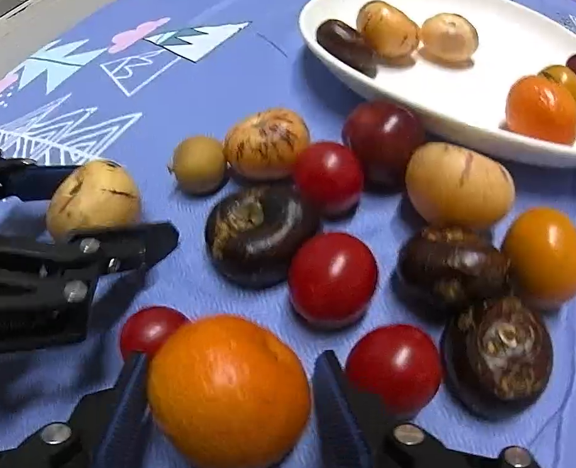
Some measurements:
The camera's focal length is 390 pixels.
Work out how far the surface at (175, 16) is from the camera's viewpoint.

15.2 in

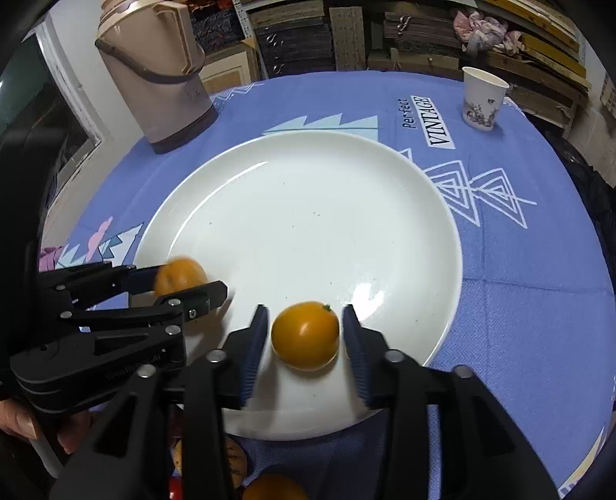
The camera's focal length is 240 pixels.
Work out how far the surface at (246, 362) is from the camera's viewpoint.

2.9 in

